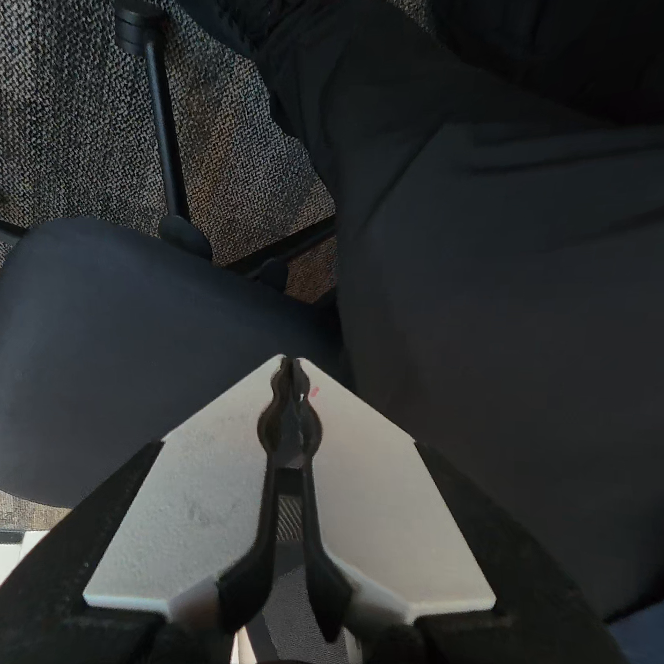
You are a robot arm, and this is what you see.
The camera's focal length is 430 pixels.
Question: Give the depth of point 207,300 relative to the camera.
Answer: ~392 mm

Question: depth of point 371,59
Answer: ~414 mm

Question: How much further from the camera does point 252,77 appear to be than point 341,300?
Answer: ~402 mm

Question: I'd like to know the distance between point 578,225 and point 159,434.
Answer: ~456 mm

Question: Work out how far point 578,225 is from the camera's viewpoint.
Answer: ~203 mm

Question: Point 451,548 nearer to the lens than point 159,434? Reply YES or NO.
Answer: YES

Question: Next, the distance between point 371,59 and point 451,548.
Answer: ~431 mm

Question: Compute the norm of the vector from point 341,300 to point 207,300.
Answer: ~140 mm

